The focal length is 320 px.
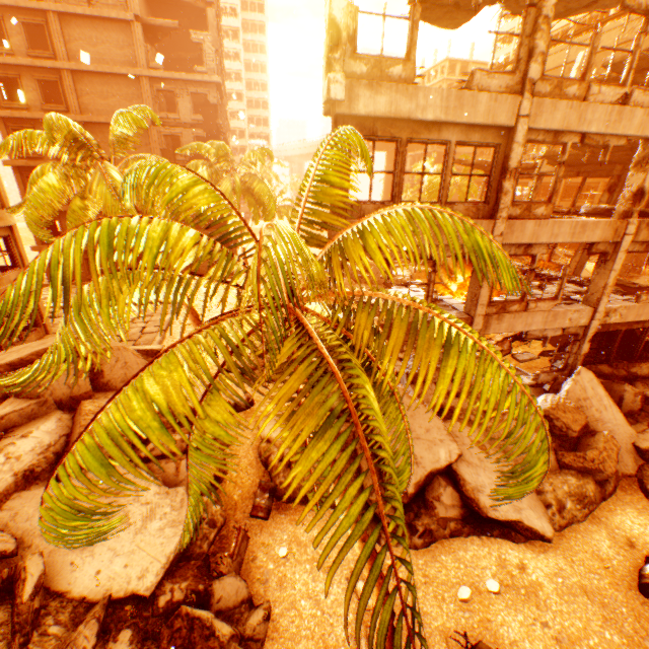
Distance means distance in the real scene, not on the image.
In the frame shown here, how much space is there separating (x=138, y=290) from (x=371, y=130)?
654cm

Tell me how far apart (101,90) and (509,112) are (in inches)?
1120

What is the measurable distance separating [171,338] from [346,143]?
16.1 metres

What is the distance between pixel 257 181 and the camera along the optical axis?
21.0 metres

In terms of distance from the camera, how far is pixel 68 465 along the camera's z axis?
270 cm

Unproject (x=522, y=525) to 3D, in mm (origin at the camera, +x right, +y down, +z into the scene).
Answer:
(4878, 4953, 7984)

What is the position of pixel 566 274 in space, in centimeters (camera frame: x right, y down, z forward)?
(812, -169, 1090)

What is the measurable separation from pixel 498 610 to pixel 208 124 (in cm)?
4146

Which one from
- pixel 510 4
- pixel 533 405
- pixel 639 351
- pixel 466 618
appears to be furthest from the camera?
pixel 639 351

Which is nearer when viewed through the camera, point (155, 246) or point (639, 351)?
point (155, 246)

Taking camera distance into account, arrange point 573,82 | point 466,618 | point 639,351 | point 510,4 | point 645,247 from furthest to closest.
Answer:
point 639,351, point 645,247, point 510,4, point 573,82, point 466,618

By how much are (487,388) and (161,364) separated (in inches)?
124

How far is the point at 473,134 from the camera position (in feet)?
27.6

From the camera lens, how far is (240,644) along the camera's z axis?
641cm

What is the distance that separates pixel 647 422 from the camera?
11055mm

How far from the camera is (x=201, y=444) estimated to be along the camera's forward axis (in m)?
3.70

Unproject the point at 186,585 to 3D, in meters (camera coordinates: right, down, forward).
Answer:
(-3.02, 5.70, 7.09)

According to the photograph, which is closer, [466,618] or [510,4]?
[466,618]

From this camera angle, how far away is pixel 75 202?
43.4 ft

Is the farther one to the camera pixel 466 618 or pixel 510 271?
pixel 466 618

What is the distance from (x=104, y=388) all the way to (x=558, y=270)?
75.2 ft

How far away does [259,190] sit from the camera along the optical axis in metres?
20.8

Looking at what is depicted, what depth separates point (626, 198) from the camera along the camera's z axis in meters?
10.4
